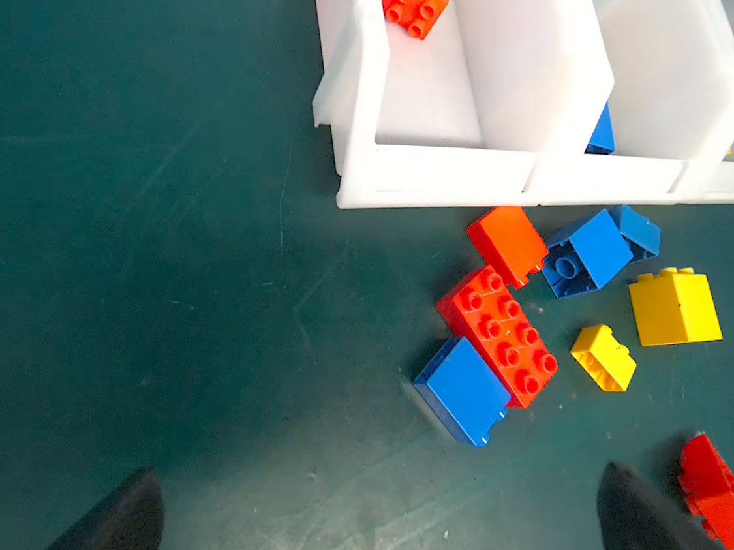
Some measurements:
- If the yellow brick at pixel (671,297) slid a bit leftward in the camera's view, would the room between it and the gripper become smaller or larger?
- Smaller
- Suppose a coordinate system puts the blue lego at pixel (458,383) at a higher x than the yellow brick at pixel (671,297). Toward which image side, right or left, does x increase?
- Left
